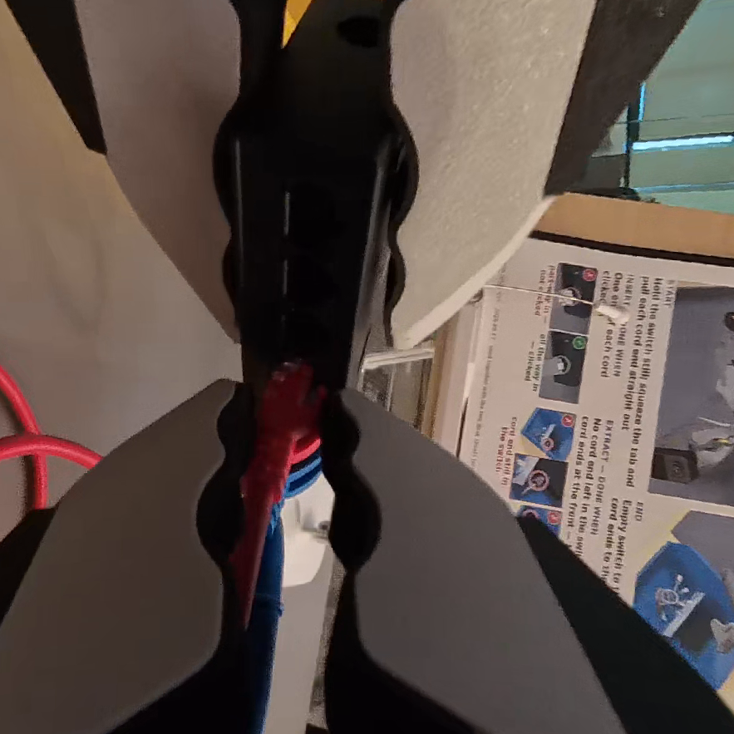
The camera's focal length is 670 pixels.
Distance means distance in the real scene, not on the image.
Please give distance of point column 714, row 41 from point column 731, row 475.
478.5 cm
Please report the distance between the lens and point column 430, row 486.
10.0 cm
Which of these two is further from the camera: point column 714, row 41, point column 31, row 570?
point column 714, row 41
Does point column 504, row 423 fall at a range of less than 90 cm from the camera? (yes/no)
yes
